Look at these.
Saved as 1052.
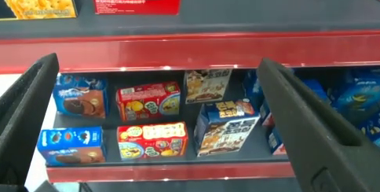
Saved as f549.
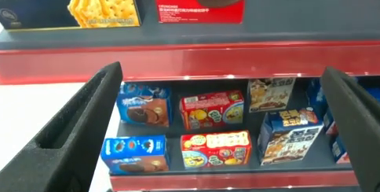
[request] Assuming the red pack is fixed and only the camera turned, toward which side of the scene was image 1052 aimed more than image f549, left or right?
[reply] Right.
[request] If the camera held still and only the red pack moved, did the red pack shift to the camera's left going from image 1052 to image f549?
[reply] No.
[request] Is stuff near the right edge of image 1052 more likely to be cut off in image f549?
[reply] Yes.
